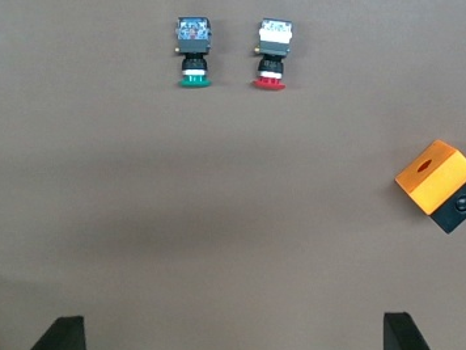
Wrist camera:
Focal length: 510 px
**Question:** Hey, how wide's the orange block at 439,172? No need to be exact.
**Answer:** 71 millimetres

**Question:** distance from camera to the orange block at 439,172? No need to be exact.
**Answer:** About 541 millimetres from the camera.

